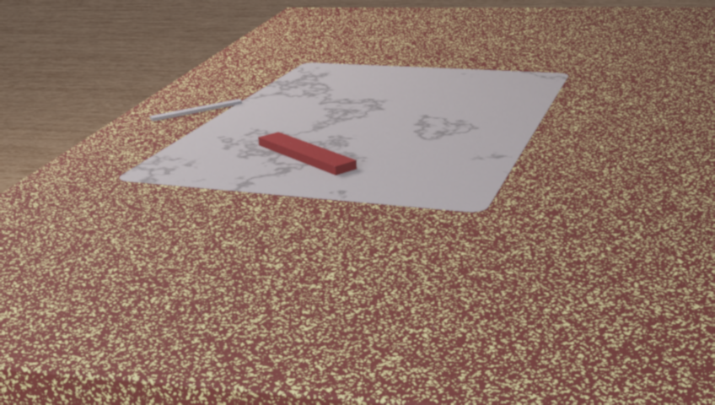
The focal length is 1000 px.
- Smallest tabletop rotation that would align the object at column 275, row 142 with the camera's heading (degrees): 38 deg
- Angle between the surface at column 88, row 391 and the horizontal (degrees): 90 deg
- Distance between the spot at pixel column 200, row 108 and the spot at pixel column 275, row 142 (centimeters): 17 cm
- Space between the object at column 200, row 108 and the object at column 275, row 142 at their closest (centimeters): 14 cm
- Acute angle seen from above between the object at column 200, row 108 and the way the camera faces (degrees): 60 deg
